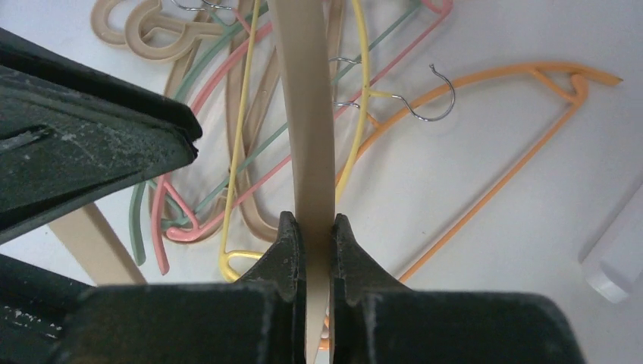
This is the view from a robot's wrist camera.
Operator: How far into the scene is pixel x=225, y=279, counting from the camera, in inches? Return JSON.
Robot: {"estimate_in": 11.5}
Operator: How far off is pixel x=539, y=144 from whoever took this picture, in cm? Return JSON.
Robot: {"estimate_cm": 30.4}
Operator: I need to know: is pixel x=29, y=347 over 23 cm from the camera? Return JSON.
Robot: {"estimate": true}
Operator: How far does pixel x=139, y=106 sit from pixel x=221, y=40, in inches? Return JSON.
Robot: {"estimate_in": 10.7}
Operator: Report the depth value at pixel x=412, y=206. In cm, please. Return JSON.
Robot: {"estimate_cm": 30.3}
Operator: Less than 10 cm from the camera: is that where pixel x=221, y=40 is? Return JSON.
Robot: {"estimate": false}
